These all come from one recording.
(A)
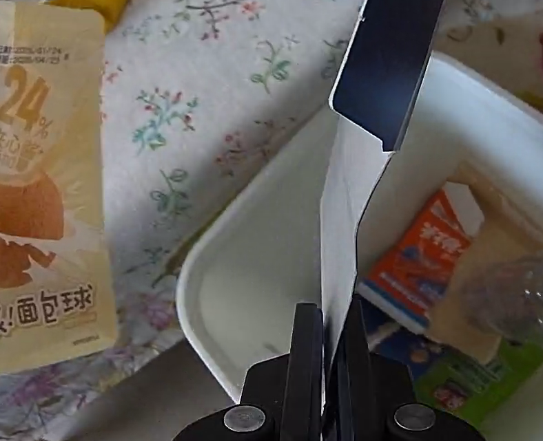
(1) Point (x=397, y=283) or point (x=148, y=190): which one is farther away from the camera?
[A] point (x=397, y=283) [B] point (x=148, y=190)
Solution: [A]
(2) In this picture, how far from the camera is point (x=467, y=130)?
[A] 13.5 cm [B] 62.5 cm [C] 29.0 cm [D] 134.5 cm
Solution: [C]
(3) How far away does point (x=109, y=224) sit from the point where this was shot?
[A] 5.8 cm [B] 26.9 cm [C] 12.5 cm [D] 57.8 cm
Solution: [B]
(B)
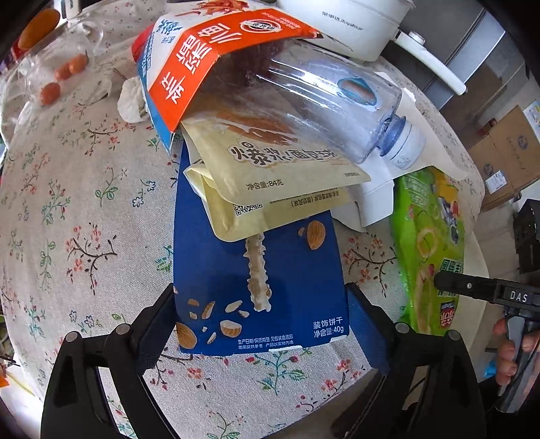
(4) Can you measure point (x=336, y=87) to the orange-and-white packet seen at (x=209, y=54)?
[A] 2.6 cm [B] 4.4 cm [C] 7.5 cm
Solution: [C]
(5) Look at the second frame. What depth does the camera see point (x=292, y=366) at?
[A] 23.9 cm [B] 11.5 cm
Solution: [B]
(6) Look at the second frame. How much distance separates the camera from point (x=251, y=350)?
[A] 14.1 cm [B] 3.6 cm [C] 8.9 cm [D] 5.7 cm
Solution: [C]
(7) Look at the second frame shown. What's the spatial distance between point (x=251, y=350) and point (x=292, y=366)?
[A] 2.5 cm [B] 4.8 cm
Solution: [B]
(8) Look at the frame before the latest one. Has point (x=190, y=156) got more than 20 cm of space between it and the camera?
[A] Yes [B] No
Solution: [A]
